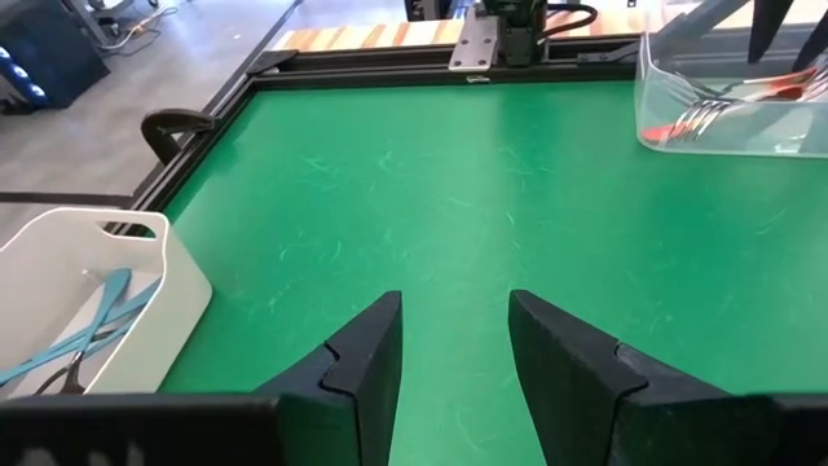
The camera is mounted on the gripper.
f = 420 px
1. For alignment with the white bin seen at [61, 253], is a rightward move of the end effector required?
No.
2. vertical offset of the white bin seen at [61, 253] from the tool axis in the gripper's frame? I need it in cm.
Down by 7.9 cm.
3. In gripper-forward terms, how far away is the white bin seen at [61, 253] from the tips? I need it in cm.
23.4 cm.
